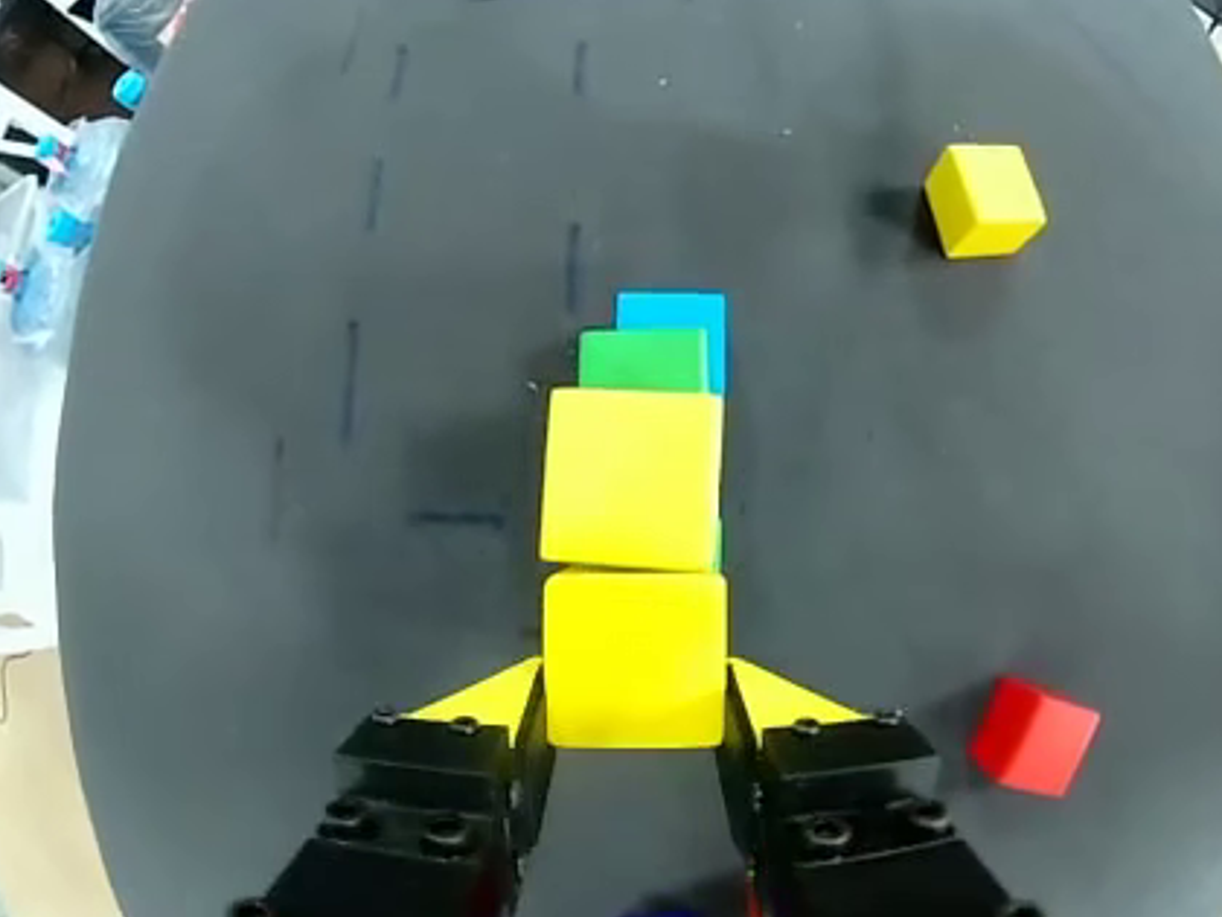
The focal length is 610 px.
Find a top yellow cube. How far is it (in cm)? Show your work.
Pixel: (629, 478)
Endpoints: (627, 569), (634, 391)
Size in the image = sqrt((634 - 627)**2 + (569 - 391)**2) = 178 px
Actual size ~ 3.0 cm
Distance = focal length * actual size / size in the image = 610 * 3.0 / 178 = 10.3 cm
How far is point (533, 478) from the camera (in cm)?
19.8
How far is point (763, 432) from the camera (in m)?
0.19
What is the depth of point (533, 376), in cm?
20.3
